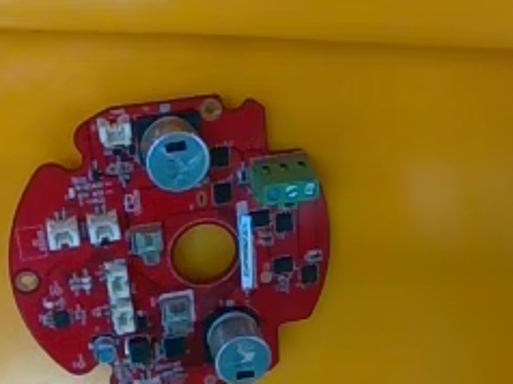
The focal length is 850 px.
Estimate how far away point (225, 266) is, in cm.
24.9
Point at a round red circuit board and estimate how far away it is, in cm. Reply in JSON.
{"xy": [95, 262], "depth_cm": 23.6}
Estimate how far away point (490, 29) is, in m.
0.164
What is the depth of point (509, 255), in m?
0.256
